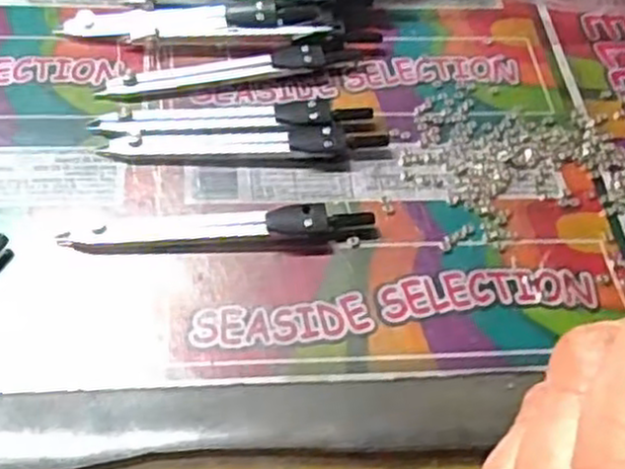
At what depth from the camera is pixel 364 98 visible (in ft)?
1.087

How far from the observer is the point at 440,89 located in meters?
0.339

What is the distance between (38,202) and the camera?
0.284m

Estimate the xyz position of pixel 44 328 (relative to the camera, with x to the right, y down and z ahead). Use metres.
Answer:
(-0.093, 0.033, 0.259)

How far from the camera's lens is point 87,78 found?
322 mm

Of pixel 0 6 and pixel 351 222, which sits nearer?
pixel 351 222

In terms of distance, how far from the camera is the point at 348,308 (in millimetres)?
273

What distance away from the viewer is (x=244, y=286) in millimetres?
274

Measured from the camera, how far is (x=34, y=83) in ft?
1.040

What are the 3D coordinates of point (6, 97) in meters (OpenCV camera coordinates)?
(-0.130, -0.058, 0.311)

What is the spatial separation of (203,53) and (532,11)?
6.38 inches

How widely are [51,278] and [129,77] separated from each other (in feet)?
0.321

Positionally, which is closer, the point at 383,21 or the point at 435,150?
the point at 435,150

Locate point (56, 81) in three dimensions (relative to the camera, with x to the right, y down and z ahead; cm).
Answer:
(-11.1, -6.6, 31.9)

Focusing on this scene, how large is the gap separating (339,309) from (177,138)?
0.097 metres

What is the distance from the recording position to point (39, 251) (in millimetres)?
274

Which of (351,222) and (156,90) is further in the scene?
(156,90)

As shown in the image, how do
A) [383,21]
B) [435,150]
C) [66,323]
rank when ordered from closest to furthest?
[66,323] → [435,150] → [383,21]

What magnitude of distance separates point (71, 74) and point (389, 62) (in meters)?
0.142

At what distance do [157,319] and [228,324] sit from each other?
25 millimetres

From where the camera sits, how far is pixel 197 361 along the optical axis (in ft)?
0.835

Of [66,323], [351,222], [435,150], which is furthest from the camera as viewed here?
[435,150]
